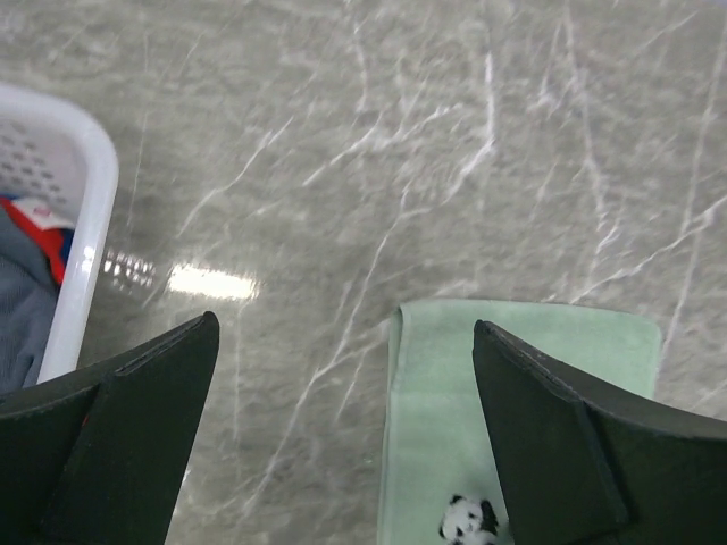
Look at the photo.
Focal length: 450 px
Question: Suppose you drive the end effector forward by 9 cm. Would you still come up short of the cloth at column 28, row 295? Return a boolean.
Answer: false

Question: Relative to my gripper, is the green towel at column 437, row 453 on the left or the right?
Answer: Right, I think.

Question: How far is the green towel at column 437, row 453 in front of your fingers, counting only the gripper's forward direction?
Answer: Around 3.4 cm to go.

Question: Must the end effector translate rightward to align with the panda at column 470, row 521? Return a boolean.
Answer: true

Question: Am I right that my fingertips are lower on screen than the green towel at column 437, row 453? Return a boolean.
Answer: False.

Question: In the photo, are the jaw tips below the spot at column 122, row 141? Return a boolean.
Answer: True.

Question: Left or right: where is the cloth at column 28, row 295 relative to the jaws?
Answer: I'd say left.

